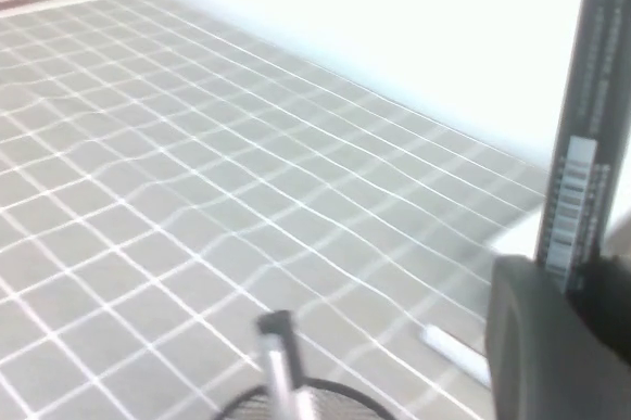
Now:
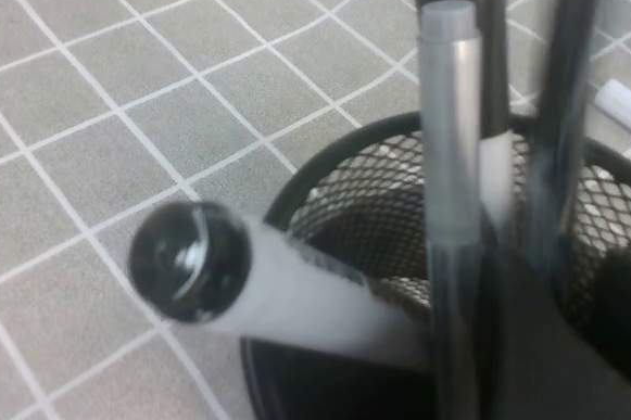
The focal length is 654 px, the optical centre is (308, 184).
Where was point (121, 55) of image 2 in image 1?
[95, 337]
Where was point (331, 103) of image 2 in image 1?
[243, 357]
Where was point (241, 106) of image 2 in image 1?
[181, 367]
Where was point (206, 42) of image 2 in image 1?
[155, 320]
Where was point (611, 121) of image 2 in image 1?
[431, 352]
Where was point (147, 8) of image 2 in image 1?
[111, 298]
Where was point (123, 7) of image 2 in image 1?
[94, 299]
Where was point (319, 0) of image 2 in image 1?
[233, 279]
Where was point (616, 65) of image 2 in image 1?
[436, 310]
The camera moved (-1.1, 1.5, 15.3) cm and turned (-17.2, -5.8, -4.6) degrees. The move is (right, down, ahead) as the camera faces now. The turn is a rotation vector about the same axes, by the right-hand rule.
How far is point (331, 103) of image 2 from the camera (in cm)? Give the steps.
Match in image 1: (243, 357)
Lens distortion: small
Corrected for the turn = (243, 357) rotated by (17.2, 5.8, 4.6) degrees = (305, 154)
Disparity in y = 154 - 103 = 51 px
Pixels from centre = 154 - 184 = -30 px
Depth = (focal length * move down - pixels from centre * move ahead) / disparity = (654 * 1.5 - (-30) * 15.3) / 51 = (981 - (-459)) / 51 = 1440 / 51 = 28.2 cm
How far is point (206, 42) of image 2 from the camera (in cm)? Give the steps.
Match in image 1: (155, 320)
Lens distortion: small
Corrected for the turn = (155, 320) rotated by (17.2, 5.8, 4.6) degrees = (223, 111)
Disparity in y = 111 - 42 = 69 px
Pixels from centre = 111 - 184 = -73 px
Depth = (focal length * move down - pixels from centre * move ahead) / disparity = (654 * 1.5 - (-73) * 15.3) / 69 = (981 - (-1116.9)) / 69 = 2097.9 / 69 = 30.4 cm
